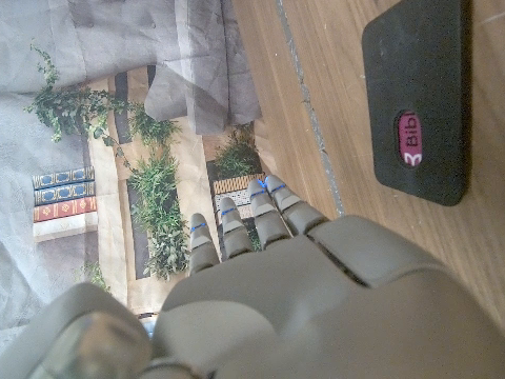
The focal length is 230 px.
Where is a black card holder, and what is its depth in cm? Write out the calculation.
Position in the image: (420, 100)
Edges: (368, 103), (469, 103)
Apparent span = 469 - 368 = 101 px
Real span ≈ 5.8 cm
Depth = focal length * real span / apparent span = 230 * 5.8 / 101 = 13.2 cm
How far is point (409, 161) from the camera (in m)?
0.141
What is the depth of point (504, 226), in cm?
10.3
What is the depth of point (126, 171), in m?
0.523
